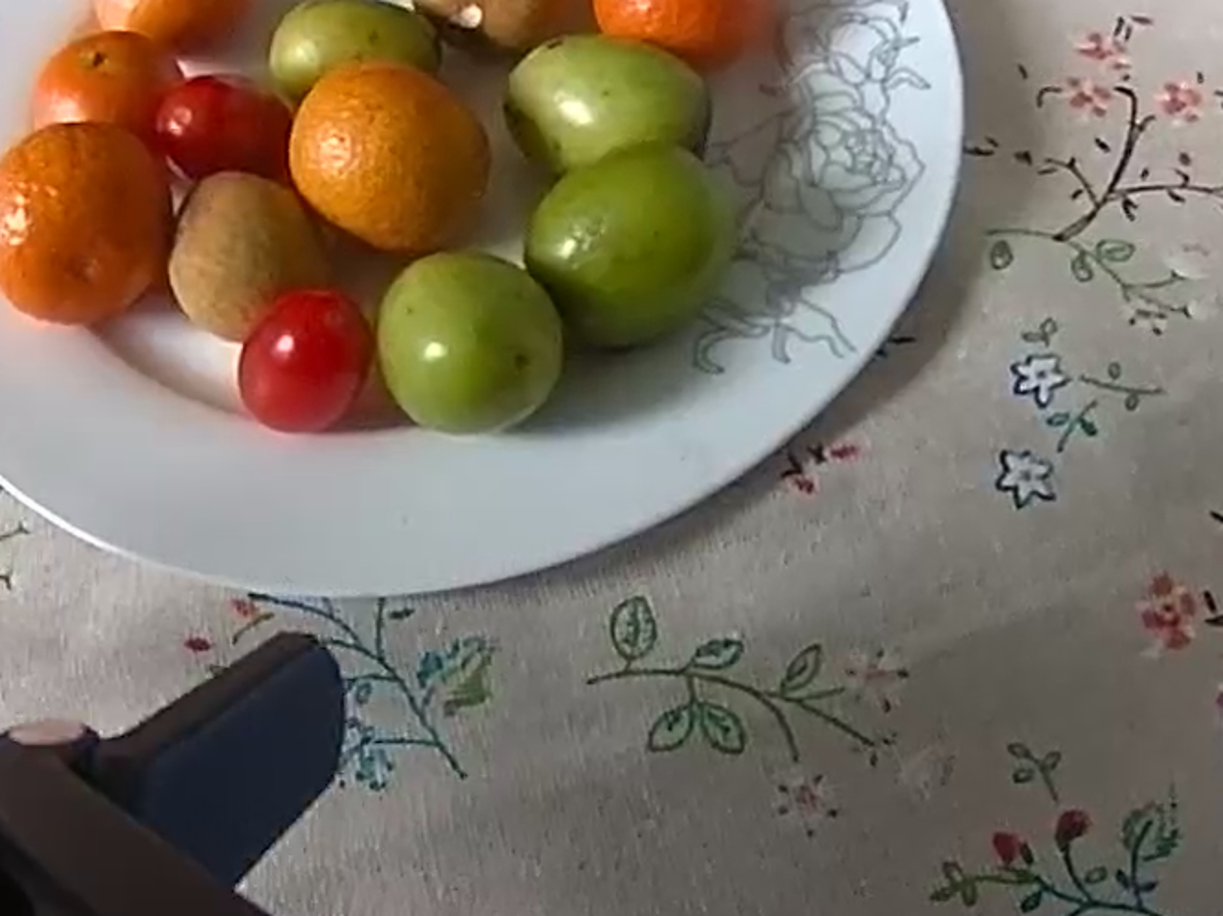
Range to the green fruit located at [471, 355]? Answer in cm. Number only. 18.8
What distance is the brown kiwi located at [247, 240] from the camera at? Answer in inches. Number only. 7.9
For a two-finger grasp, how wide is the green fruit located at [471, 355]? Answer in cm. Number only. 2.7
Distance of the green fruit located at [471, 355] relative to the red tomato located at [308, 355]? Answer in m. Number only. 0.026
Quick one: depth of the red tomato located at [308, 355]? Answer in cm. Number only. 19.2
